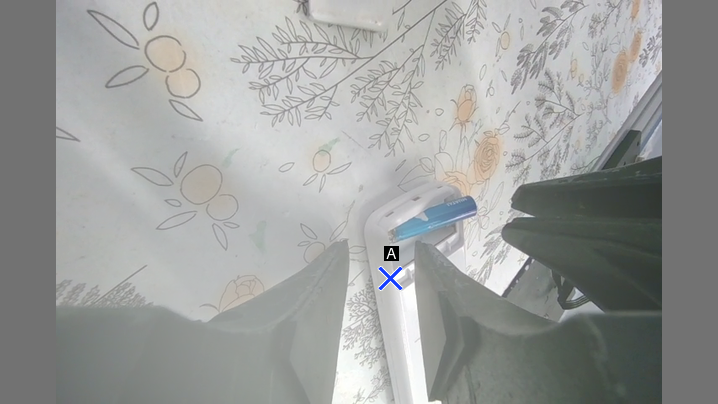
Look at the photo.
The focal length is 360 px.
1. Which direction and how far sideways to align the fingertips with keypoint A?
right 0.4 cm
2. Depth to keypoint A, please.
15.3 cm
